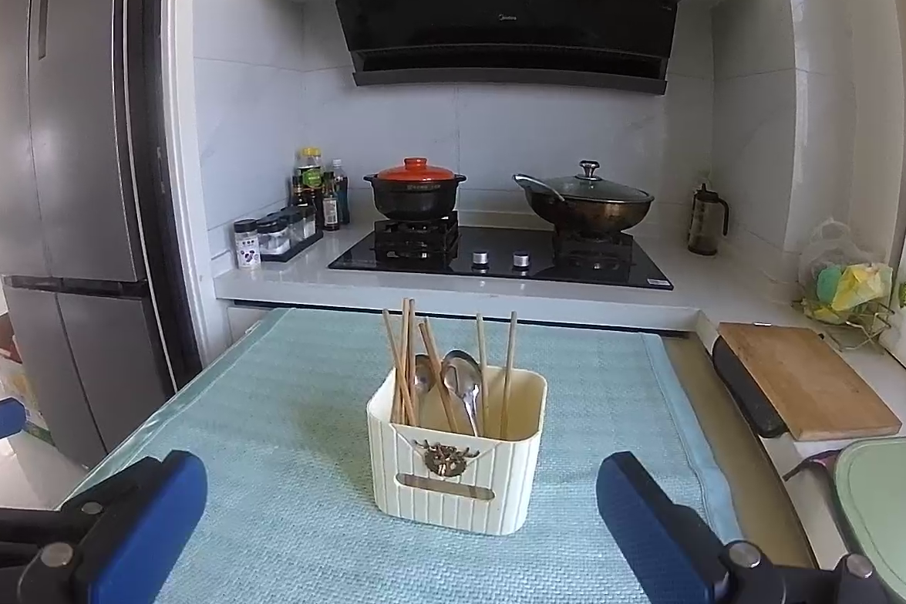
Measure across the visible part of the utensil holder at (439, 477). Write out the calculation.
Actual span: about 15.3 cm
Opposite edges: (369, 433), (537, 456)
Span in pixels = sqrt((537 - 369)^2 + (456 - 433)^2) = 170 px
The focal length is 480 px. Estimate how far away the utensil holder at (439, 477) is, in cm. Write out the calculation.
Distance = focal length * actual span / span in pixels = 480 * 15.3 / 170 = 43.2 cm
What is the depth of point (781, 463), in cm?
41.2
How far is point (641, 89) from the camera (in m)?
1.055
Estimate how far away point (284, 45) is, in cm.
118.3
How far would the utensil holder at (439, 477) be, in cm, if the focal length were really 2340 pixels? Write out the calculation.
Distance = focal length * actual span / span in pixels = 2340 * 15.3 / 170 = 210.6 cm
